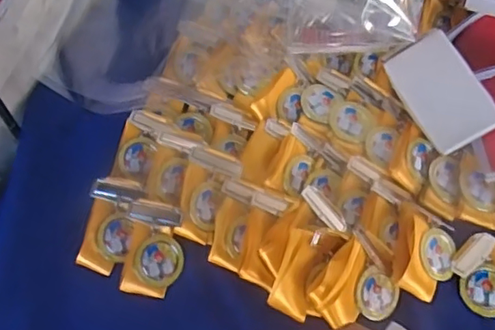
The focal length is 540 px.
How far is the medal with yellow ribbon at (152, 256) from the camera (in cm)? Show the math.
Opposite edges: (163, 230), (143, 295)
True span ≈ 5.1 cm
Span in the image = sqrt((163 - 143)^2 + (295 - 230)^2) = 68 px
Depth = focal length * true span / span in the image = 540 * 5.1 / 68 = 40.5 cm
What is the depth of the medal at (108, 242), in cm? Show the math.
Opposite edges: (114, 203), (93, 270)
True span ≈ 5.4 cm
Span in the image = sqrt((114 - 93)^2 + (270 - 203)^2) = 70 px
Depth = focal length * true span / span in the image = 540 * 5.4 / 70 = 41.7 cm
